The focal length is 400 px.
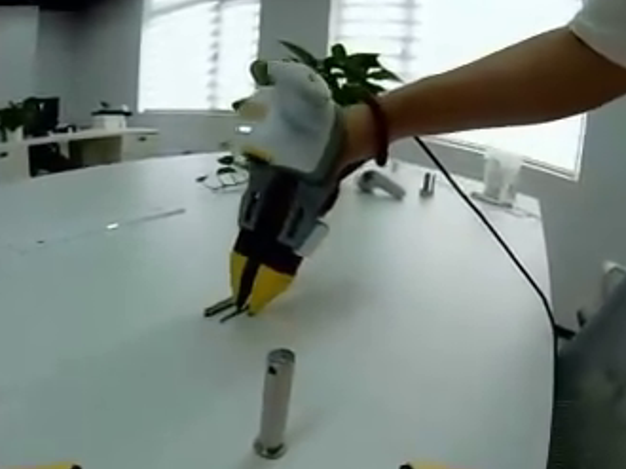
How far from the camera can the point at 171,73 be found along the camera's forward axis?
11.977 feet

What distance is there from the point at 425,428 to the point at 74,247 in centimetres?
44.0

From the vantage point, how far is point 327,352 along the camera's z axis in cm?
30.1

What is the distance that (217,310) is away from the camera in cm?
33.5

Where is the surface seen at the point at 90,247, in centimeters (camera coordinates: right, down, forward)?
(-27.5, 1.0, 44.4)

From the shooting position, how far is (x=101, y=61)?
4.207 m

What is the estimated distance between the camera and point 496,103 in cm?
28.7

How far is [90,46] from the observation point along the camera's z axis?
4.296 metres

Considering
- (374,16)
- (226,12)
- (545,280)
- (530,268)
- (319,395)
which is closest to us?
(319,395)

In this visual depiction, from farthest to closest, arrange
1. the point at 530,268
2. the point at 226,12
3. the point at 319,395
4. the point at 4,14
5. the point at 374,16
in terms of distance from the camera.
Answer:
the point at 4,14, the point at 226,12, the point at 374,16, the point at 530,268, the point at 319,395

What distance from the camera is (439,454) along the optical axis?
0.207m

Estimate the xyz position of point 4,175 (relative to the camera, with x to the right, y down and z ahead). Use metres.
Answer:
(-2.089, -0.501, 2.164)

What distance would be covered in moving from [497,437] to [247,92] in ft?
10.900

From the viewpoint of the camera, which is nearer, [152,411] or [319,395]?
[152,411]

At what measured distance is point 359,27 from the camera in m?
2.551

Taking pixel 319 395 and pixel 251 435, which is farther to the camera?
pixel 319 395

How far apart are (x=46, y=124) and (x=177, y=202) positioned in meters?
3.174

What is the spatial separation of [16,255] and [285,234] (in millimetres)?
348

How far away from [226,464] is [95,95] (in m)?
5.314

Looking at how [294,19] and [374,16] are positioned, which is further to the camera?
[294,19]

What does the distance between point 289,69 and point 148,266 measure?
0.891 ft

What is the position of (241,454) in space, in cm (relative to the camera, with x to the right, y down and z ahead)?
(-3.5, 11.7, 18.9)

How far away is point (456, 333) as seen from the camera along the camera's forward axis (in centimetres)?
36.0
